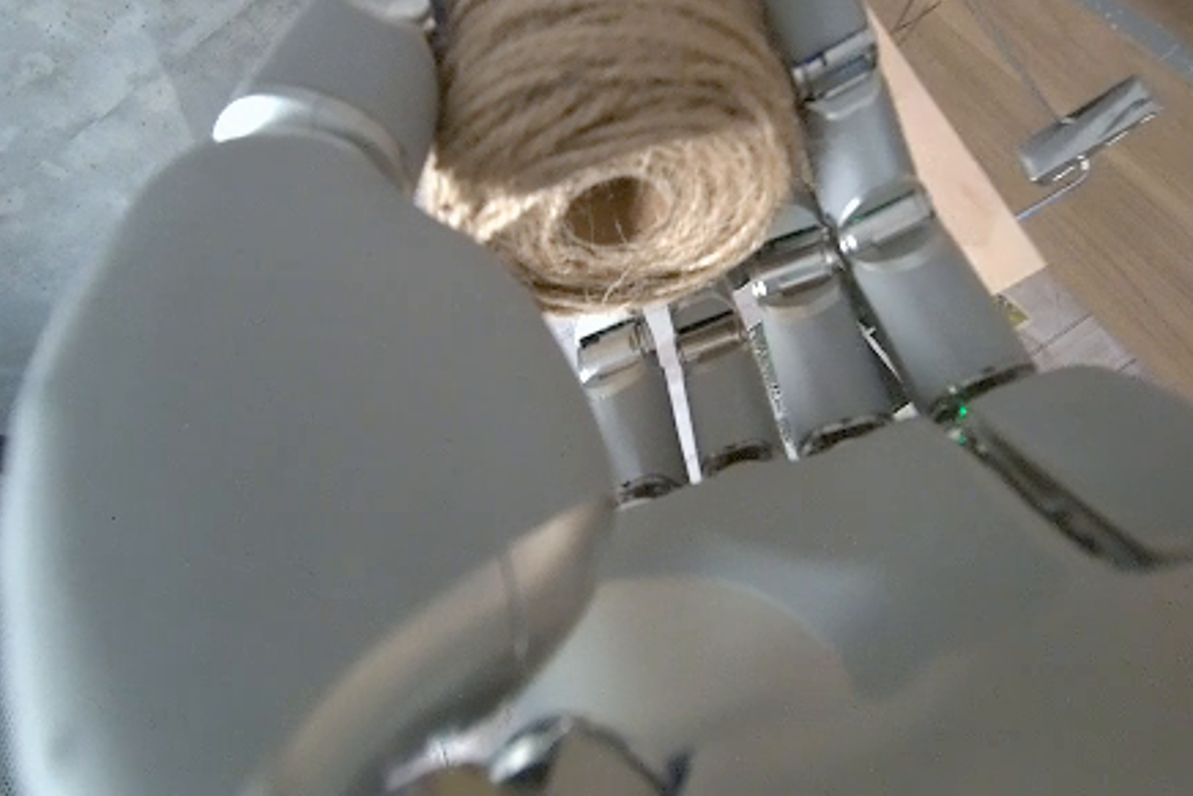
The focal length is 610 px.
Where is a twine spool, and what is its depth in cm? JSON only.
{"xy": [617, 154], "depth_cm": 8.7}
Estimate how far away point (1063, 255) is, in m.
0.56
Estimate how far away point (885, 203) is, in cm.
10.5
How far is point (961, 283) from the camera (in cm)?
10.0
